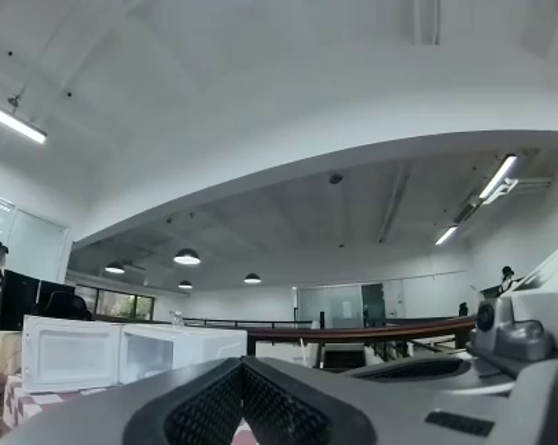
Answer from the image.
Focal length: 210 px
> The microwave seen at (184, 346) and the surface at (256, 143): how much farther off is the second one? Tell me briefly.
Roughly 1.29 m.
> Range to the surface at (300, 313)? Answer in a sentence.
It's roughly 5.84 m from the lens.
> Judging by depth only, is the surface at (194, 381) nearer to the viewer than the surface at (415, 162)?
yes
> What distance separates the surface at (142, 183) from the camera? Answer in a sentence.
I'd estimate 2.21 m.
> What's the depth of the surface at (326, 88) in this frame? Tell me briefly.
Roughly 1.73 m from the viewpoint.
